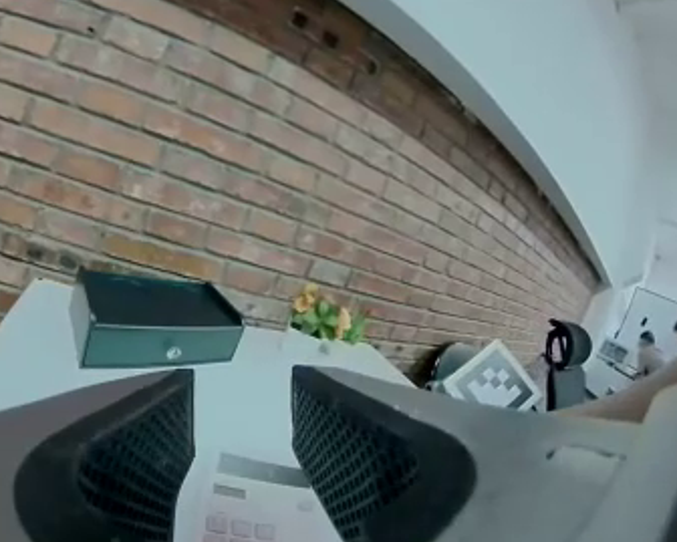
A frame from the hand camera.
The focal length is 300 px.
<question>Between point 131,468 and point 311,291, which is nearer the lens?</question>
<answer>point 131,468</answer>
